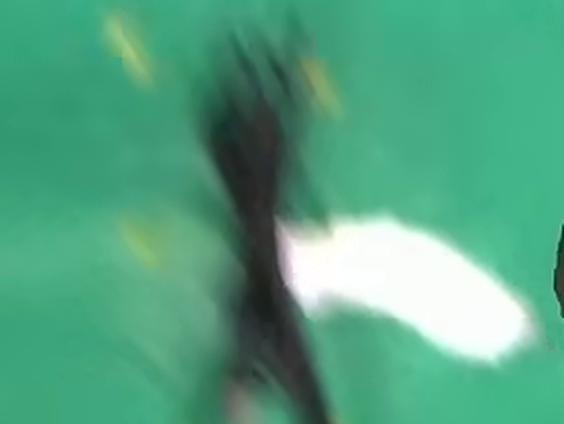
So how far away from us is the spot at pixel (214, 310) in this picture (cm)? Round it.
27 cm.

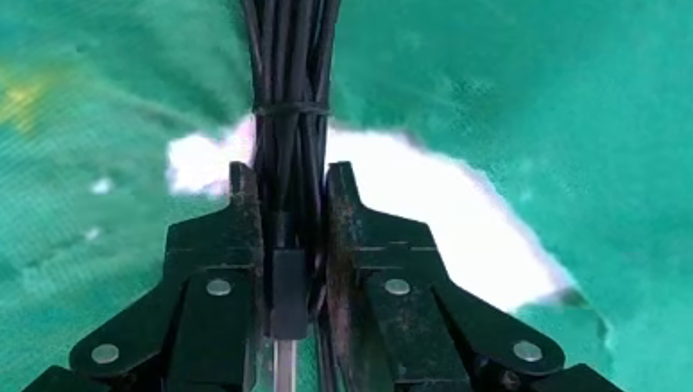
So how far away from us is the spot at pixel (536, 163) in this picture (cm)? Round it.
20 cm.

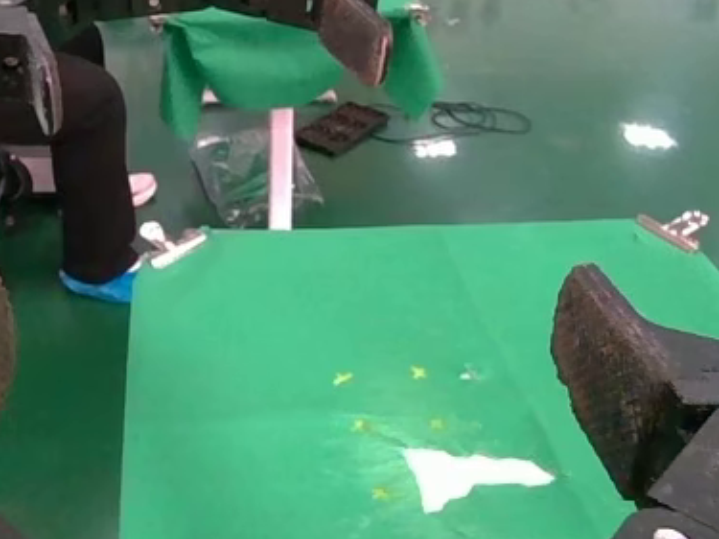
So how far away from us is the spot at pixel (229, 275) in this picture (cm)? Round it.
81 cm.

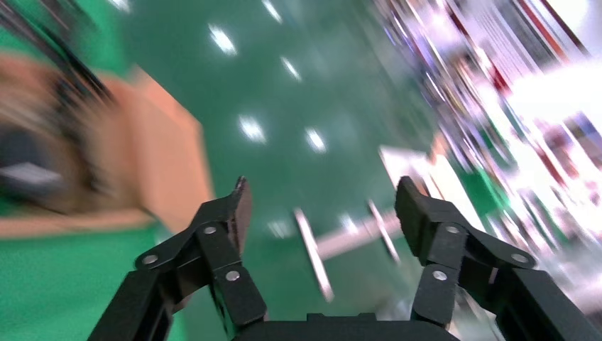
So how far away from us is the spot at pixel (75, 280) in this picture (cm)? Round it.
38 cm.

